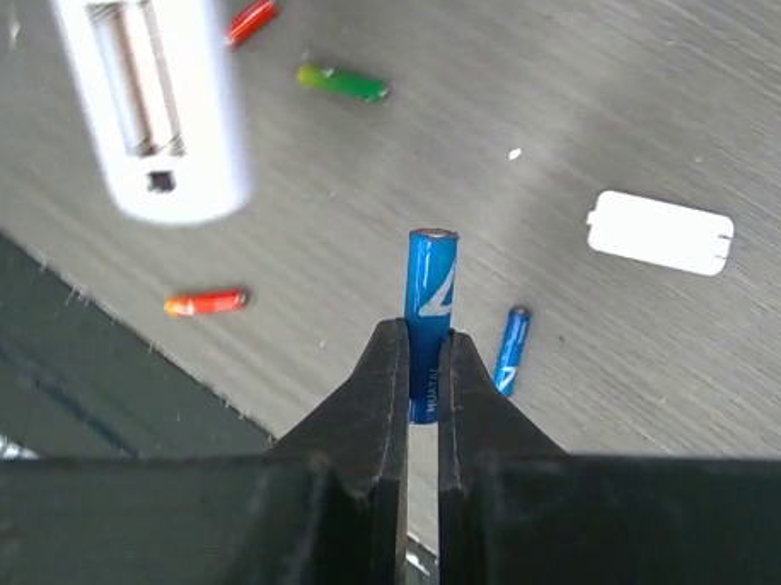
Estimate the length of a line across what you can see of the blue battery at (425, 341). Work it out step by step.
Real size ≈ 3.9 cm
Endpoints: (419, 421), (434, 229)
Apparent size = sqrt((434 - 419)^2 + (421 - 229)^2) = 193 px
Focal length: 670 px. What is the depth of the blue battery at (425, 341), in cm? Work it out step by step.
Depth = focal length * real size / apparent size = 670 * 3.9 / 193 = 13.5 cm
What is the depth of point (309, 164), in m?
0.331
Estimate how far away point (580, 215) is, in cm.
30.8
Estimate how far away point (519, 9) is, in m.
0.304
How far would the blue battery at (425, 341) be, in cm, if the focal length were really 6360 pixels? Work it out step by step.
Depth = focal length * real size / apparent size = 6360 * 3.9 / 193 = 128.5 cm
